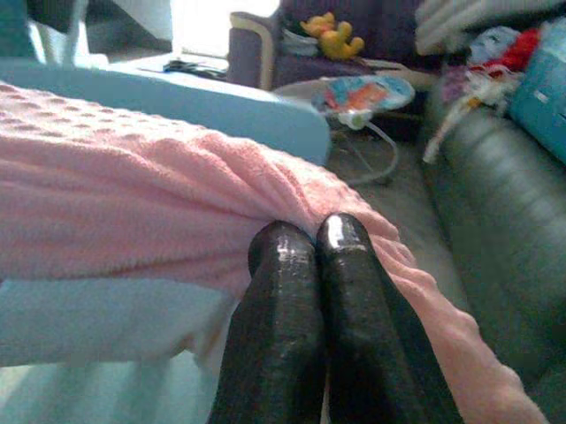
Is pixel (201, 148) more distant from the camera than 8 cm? Yes
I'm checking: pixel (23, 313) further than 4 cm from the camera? Yes
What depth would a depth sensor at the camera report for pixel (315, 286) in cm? 6.7
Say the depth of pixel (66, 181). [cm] 10.4
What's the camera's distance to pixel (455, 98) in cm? 117.9
